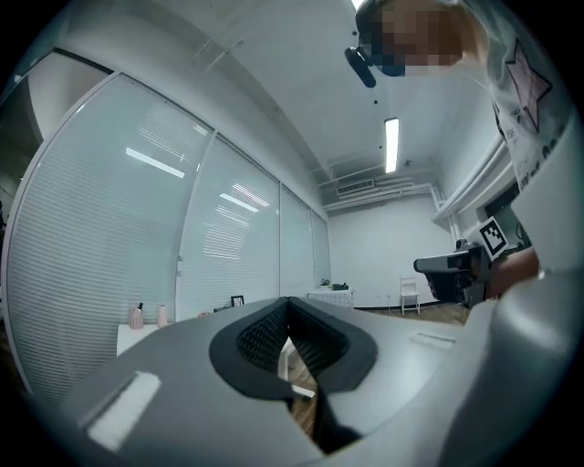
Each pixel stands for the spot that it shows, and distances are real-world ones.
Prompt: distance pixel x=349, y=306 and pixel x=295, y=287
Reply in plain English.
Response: Looks like 0.83 meters.

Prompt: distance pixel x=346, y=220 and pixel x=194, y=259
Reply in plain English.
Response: Looks like 3.72 meters.

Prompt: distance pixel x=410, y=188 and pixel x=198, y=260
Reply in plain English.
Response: Looks like 4.15 meters.

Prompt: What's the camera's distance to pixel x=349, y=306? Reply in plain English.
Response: Close to 1.74 meters.

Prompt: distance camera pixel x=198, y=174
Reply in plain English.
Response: The depth is 0.91 meters.

